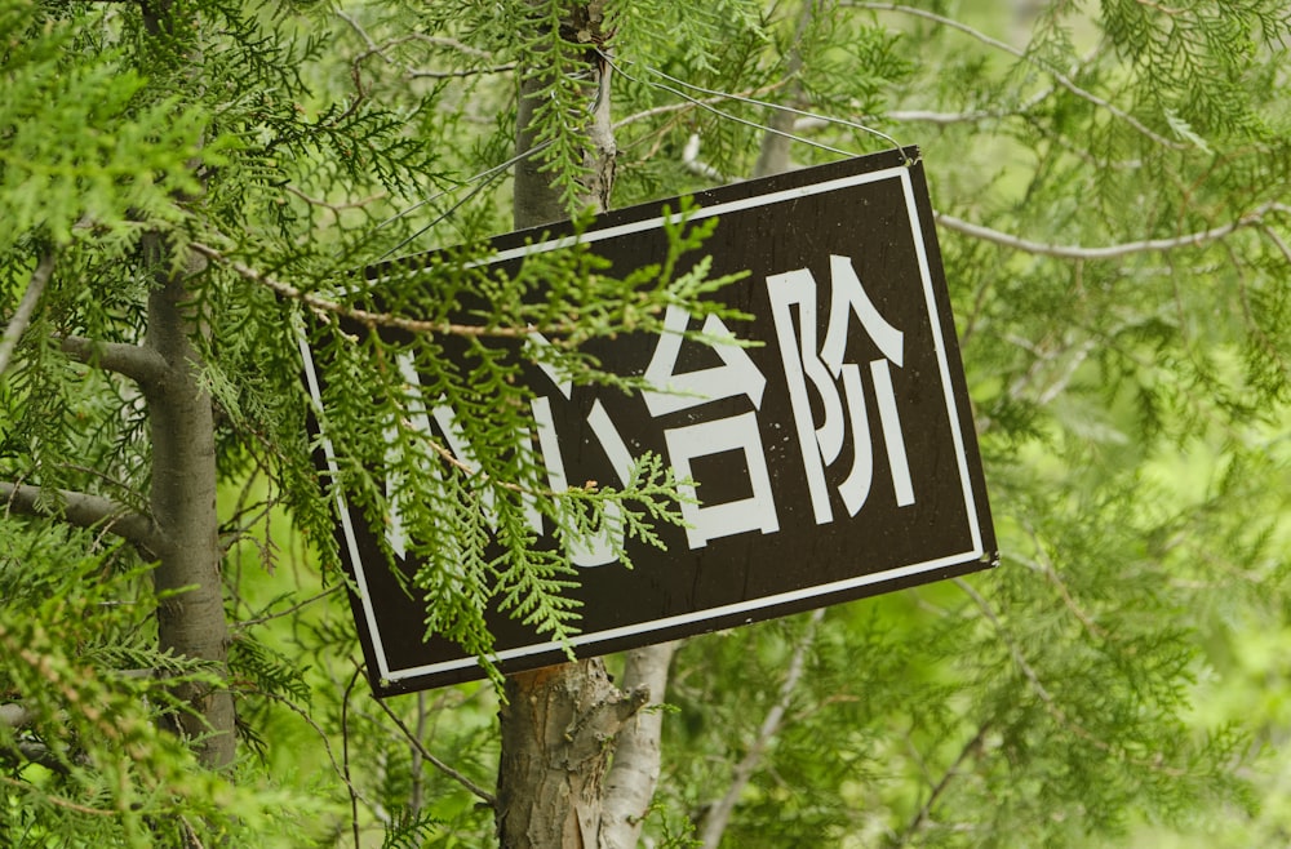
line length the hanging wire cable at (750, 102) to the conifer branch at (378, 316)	38 centimeters.
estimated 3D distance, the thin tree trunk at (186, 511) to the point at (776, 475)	40 centimeters.
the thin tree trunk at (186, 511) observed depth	107 centimeters.
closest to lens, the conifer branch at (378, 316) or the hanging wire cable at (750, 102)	The conifer branch.
